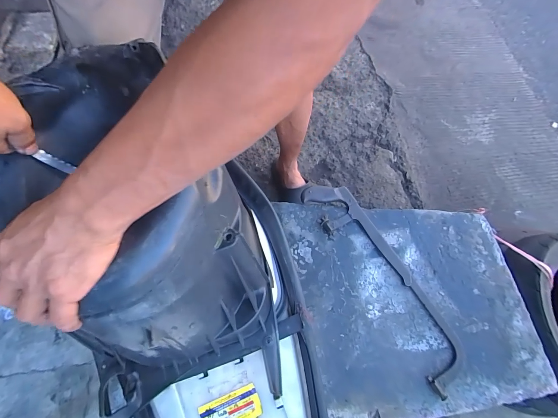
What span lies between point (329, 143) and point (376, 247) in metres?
0.595

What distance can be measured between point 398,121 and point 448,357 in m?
0.982

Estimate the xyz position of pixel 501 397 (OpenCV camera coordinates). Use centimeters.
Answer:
(39.7, 33.7, 47.1)

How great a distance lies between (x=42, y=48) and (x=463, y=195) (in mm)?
1868

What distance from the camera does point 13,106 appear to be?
0.854 ft

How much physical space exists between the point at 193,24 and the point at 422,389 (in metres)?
1.698

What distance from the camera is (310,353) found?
40.6 centimetres

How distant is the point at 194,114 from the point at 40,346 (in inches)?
23.28

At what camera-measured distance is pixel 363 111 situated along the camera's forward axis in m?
1.142

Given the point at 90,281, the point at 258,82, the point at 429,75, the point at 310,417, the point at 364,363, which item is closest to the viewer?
the point at 258,82

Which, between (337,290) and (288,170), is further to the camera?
(288,170)

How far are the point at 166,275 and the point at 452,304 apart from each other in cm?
54.7

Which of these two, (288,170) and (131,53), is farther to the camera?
(288,170)

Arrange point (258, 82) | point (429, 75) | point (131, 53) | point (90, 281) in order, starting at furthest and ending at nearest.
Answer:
point (429, 75), point (131, 53), point (90, 281), point (258, 82)

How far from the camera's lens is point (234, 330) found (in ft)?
1.224

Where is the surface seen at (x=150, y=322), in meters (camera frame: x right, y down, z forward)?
(-0.143, 0.126, 0.294)

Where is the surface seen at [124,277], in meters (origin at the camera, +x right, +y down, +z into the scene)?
(-0.152, 0.067, 0.258)

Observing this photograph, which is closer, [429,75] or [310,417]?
[310,417]

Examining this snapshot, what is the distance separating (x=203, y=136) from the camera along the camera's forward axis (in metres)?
0.173

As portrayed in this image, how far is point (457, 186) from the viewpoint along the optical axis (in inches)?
43.47

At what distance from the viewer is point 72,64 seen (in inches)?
13.91

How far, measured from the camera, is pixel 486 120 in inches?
49.73

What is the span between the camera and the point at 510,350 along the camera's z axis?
0.504 meters
